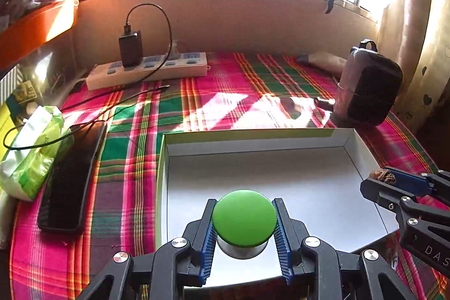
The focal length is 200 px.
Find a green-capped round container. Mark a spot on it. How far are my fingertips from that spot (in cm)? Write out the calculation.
Where the fingertips would meet: at (244, 205), depth ~ 13.1 cm
Green-capped round container: at (244, 217), depth ~ 9.6 cm
Ahead = object depth - fingertip depth = 9.6 - 13.1 = -3.5 cm
Right of the fingertips ~ 0.0 cm
Down from the fingertips ~ -0.3 cm
Total distance = sqrt(ahead**2 + right**2 + down**2) = sqrt((-3.5)**2 + 0.0**2 + (-0.3)**2) = 3.5 cm
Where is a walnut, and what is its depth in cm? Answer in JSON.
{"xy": [382, 175], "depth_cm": 14.1}
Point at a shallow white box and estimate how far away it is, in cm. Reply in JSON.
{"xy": [261, 141], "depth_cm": 22.3}
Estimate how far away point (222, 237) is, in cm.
8.9
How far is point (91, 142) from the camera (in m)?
0.198
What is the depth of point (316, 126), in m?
0.292
